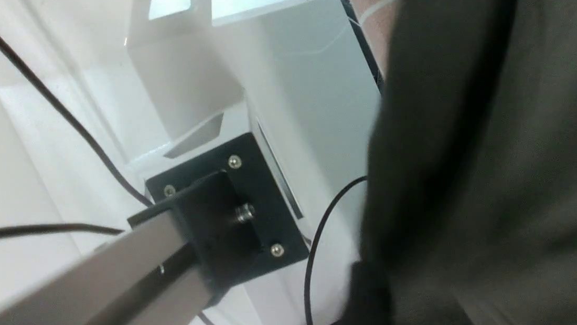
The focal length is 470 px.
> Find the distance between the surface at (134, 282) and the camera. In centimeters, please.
roughly 16.4cm
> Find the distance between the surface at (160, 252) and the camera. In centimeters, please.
roughly 18.0cm
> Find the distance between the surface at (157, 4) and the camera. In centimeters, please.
roughly 37.1cm
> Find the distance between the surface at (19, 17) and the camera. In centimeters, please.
roughly 32.5cm
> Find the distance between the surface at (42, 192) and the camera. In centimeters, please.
roughly 41.1cm
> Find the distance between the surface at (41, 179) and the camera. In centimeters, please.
roughly 41.2cm
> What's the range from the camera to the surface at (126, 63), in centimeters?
roughly 34.9cm
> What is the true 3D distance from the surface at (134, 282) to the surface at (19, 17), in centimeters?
roughly 24.5cm
